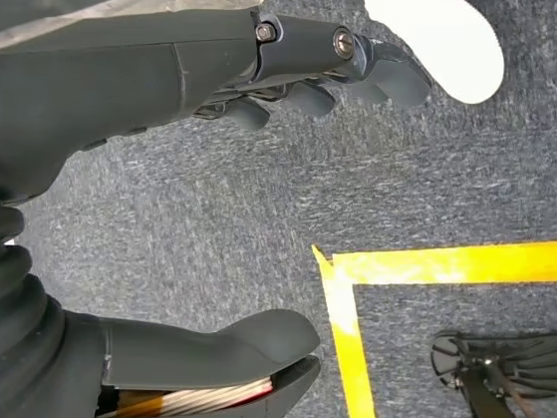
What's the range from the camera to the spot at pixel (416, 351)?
0.782 m
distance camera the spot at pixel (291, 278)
0.920 m
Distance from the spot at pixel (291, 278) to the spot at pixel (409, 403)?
0.337 m
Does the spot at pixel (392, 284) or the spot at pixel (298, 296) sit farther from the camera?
the spot at pixel (298, 296)
